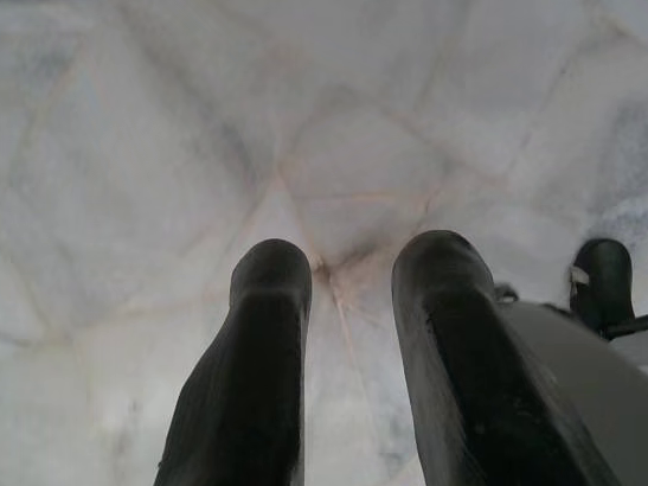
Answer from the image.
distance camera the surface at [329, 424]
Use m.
About 0.639 m.
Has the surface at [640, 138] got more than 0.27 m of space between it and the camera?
Yep.
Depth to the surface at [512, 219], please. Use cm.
About 60.6 cm.
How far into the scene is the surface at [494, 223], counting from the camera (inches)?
About 23.9 in.
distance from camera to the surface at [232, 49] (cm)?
About 60.0 cm.
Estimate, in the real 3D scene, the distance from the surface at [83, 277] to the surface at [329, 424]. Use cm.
About 37.9 cm.
